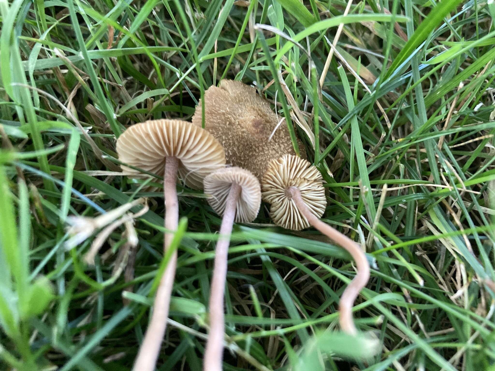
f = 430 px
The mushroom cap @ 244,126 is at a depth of 14.6 centimeters.
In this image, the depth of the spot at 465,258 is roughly 12.9 centimeters.
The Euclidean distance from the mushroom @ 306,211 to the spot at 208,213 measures 3.3 centimeters.
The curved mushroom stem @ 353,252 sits 11.9 centimeters from the camera.
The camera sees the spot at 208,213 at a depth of 14.4 centimeters.
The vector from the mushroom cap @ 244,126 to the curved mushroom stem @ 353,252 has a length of 5.6 centimeters.
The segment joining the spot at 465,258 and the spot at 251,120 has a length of 7.9 centimeters.
